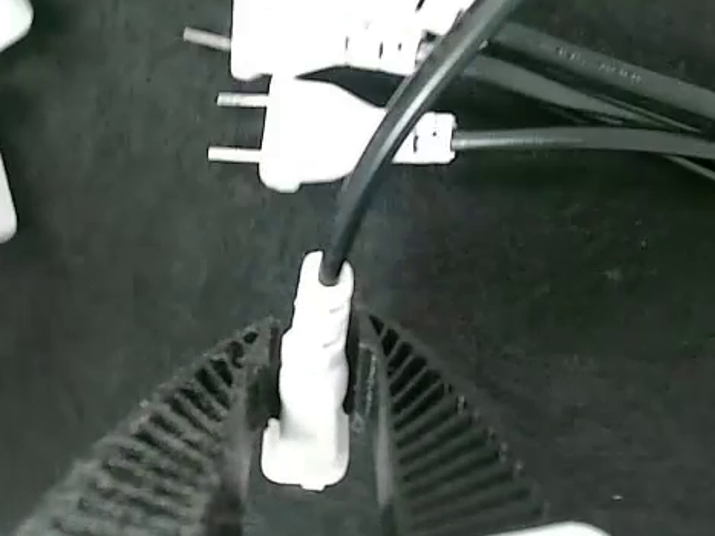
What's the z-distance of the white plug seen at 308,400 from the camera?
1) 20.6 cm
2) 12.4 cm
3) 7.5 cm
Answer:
2
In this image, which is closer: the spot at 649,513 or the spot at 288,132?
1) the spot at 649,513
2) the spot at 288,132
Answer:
2
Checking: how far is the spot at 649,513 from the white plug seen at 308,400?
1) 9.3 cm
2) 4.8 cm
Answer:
1
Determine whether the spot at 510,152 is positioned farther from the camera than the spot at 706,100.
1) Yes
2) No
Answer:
1
